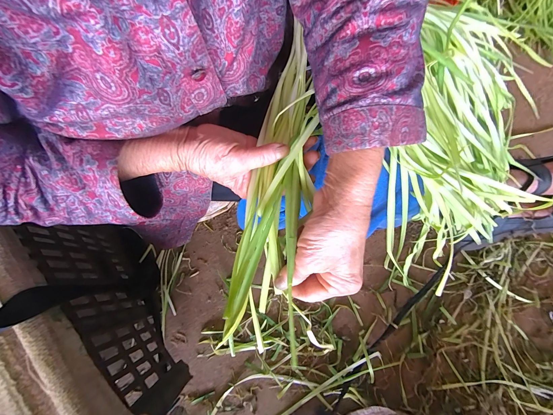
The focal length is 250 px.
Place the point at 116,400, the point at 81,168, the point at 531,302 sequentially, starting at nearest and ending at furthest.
1. the point at 81,168
2. the point at 116,400
3. the point at 531,302

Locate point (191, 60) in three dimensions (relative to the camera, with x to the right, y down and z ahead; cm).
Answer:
(-6.0, -10.4, 17.6)

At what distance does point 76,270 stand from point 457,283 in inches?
28.03

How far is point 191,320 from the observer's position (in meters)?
0.507

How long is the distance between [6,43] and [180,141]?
0.393ft

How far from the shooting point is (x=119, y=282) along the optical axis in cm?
44.5

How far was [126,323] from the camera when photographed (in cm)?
38.7

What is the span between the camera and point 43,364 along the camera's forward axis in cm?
22.7

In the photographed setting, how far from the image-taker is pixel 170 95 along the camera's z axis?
0.623ft

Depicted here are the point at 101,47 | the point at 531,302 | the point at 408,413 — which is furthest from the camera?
the point at 531,302

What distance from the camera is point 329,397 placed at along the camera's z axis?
46.7cm

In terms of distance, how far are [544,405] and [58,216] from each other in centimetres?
82.7

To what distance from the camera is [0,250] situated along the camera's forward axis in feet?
0.846

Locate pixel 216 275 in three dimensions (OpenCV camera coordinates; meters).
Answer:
(-0.128, 0.146, 0.535)

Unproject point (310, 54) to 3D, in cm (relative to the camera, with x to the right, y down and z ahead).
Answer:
(3.2, -14.2, 23.2)

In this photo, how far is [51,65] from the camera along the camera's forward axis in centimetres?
14.7

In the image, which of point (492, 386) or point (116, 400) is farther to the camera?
point (492, 386)

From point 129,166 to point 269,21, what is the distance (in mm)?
197

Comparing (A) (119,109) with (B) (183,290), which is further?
(B) (183,290)

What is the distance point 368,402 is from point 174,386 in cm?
35.3

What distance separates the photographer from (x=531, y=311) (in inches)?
20.50

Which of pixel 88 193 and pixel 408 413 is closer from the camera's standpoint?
pixel 88 193

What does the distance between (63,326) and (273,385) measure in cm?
37.1
